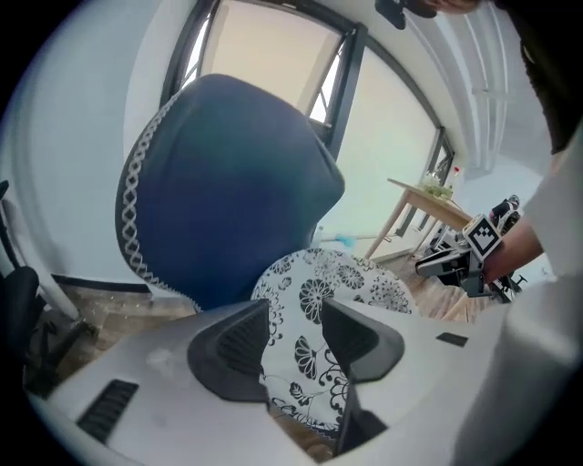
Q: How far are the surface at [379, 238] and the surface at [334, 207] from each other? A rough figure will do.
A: About 41cm.
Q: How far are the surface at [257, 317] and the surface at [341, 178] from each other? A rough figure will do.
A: About 37cm.
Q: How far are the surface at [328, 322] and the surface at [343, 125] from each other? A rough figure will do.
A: About 92cm.
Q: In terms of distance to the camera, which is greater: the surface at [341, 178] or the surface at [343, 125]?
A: The surface at [343, 125].
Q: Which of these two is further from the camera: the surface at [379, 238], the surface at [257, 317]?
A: The surface at [379, 238].
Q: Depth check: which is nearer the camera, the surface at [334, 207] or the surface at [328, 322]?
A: The surface at [328, 322].
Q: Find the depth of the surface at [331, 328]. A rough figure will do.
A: About 8cm.
